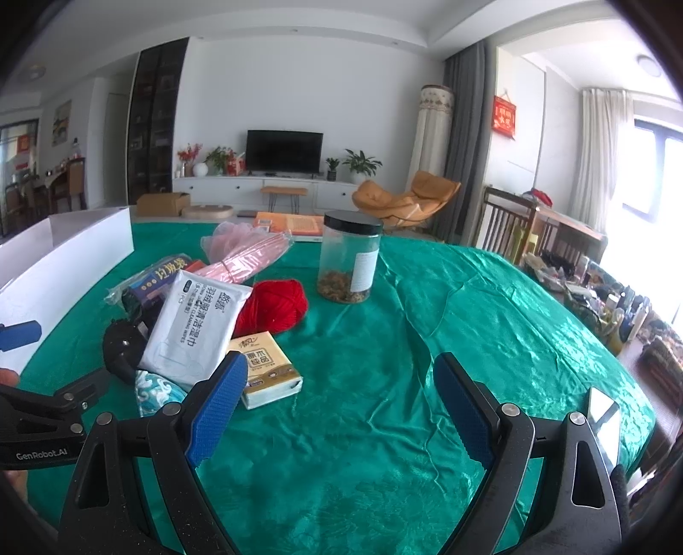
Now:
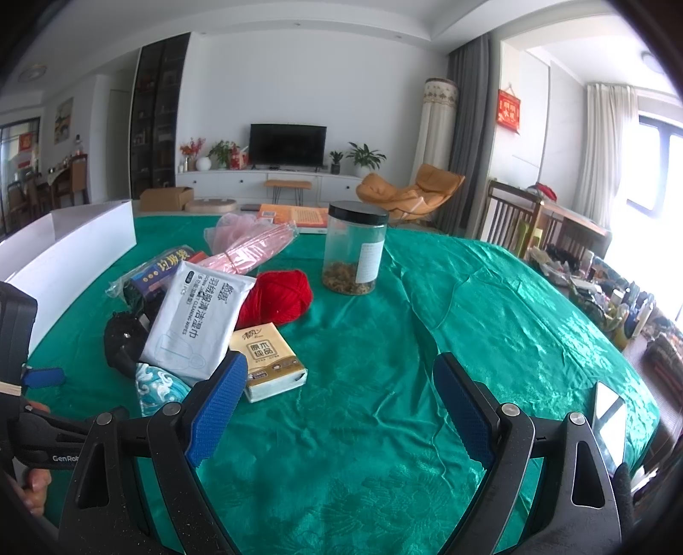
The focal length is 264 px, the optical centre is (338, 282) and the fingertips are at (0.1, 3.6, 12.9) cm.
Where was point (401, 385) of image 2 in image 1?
[394, 392]
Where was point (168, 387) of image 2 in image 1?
[167, 394]
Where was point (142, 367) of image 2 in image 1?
[141, 375]
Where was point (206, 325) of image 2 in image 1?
[203, 333]
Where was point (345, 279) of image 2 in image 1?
[340, 288]
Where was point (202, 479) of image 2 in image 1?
[201, 480]
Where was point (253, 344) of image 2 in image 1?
[249, 352]
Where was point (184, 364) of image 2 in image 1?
[182, 372]
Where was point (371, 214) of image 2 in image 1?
[365, 224]
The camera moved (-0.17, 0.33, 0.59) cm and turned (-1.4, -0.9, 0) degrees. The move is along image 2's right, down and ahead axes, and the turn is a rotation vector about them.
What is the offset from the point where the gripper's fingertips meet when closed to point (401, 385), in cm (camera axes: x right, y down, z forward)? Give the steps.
Match in image 1: (394, 392)
Lens distortion: small
Without the rotation = (394, 392) rotated by (1.4, 0.9, 0) degrees = (398, 385)
Shift in x = 398 − 401 = -3 px, too small to triangulate
Depth by eye ≈ 23.4 cm
Right of the camera ≈ 6.1 cm
Down from the camera ≈ 9.8 cm
Offset = (right, down, depth) − fingertips = (6.1, 9.8, 23.4) − (0.1, 3.6, 12.9) = (6.0, 6.2, 10.5) cm
Between the fingers? no
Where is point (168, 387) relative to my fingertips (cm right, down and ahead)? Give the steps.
Match in image 1: (167, 394)
Lens distortion: too large to triangulate
Depth by eye ≈ 16.4 cm
Right of the camera ≈ -13.3 cm
Down from the camera ≈ 8.3 cm
Offset = (right, down, depth) − fingertips = (-13.3, 8.3, 16.4) − (0.1, 3.6, 12.9) = (-13.4, 4.7, 3.5) cm
Between the fingers? no
